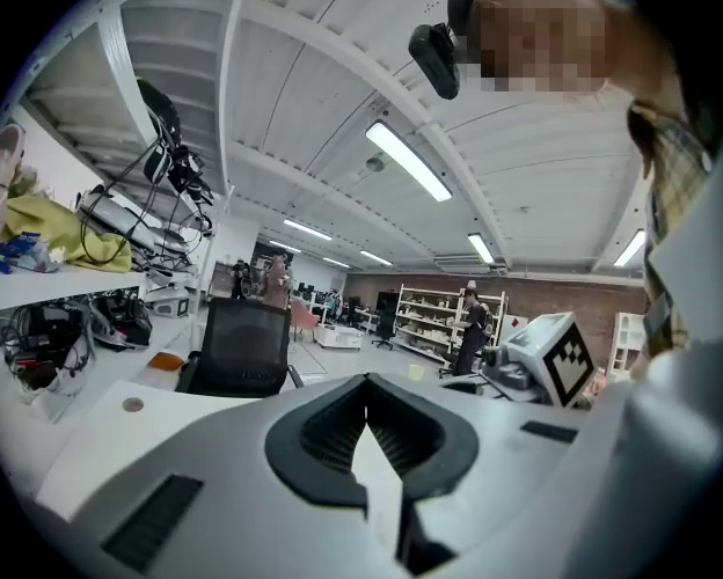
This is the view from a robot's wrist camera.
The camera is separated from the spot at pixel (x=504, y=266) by 3.4 m.
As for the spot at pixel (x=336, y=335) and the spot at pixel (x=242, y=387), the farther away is the spot at pixel (x=336, y=335).
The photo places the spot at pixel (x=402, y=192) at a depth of 2.5 m.
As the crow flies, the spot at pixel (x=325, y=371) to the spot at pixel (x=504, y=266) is 4.4 m.
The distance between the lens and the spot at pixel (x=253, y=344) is 0.9 m.
